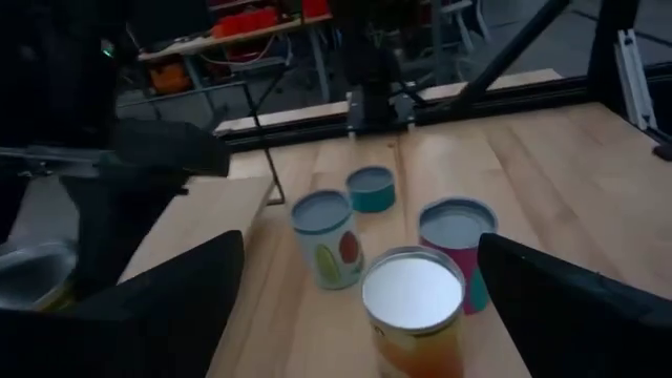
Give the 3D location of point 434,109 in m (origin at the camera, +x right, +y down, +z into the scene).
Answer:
(0.168, -0.145, 0.596)

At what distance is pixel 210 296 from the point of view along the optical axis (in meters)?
0.081

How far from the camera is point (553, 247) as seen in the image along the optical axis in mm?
334

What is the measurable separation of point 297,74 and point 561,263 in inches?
134.89

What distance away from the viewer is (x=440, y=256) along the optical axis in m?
0.234

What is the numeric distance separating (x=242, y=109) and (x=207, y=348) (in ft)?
10.622

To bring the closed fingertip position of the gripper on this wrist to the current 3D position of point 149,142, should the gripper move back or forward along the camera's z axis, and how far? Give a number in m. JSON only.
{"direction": "forward", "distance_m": 0.038}

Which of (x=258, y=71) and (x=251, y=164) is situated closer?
(x=251, y=164)

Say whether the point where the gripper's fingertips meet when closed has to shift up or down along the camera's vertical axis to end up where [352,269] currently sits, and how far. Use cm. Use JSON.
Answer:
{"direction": "down", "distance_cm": 5.8}

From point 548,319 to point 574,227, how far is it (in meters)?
0.331

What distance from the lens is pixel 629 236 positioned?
1.068 ft

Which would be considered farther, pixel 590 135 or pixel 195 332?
pixel 590 135

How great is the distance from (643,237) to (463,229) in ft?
0.653

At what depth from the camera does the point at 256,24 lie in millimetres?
2615

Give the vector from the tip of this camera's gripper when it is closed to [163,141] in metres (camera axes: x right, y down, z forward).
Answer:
(-0.086, -0.041, 0.038)

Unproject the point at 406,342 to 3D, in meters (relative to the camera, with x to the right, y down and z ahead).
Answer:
(0.041, 0.091, 0.204)

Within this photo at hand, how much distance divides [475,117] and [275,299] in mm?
450

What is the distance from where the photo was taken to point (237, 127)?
2.511 feet

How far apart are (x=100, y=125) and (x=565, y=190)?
44.9 cm

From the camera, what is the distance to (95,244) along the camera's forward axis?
0.539 ft

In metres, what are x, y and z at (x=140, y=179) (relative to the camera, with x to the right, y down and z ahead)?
(-0.092, -0.006, 0.157)

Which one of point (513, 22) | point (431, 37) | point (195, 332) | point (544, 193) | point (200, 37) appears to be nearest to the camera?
point (195, 332)

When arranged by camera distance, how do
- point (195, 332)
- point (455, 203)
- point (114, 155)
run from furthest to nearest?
point (455, 203), point (114, 155), point (195, 332)

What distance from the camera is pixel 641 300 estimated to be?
0.065 metres

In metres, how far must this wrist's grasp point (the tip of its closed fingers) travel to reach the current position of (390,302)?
0.117

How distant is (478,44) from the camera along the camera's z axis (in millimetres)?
2779

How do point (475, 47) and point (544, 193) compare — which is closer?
point (544, 193)
